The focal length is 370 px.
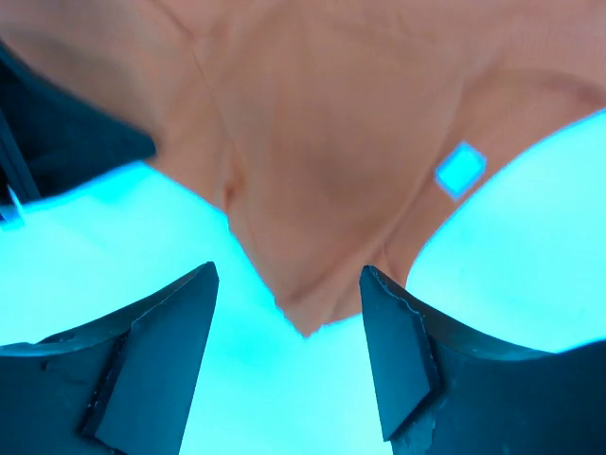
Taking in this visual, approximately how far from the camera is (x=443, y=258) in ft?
0.835

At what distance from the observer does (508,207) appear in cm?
24.0

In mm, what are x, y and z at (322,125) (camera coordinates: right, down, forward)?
(13, -72, 249)

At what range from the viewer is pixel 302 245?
0.886ft

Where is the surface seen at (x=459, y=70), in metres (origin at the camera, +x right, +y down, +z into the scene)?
(0.097, -0.100, 0.227)

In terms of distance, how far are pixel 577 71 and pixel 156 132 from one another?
275 mm

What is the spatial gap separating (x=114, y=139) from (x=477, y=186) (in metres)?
0.234

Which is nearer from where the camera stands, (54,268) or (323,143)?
(323,143)

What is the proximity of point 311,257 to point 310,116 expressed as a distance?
9.9cm

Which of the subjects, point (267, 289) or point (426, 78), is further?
point (267, 289)

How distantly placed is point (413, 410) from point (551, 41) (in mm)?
235

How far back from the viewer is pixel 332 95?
0.243 m

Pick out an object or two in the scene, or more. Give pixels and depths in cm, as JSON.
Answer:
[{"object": "shirt", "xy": [307, 314], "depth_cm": 28.1}]

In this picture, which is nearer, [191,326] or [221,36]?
[191,326]

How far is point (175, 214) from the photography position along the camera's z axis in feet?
0.931

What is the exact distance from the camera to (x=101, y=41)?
0.263 metres

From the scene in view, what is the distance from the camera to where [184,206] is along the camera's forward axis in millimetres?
281

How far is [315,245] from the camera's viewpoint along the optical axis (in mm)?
268
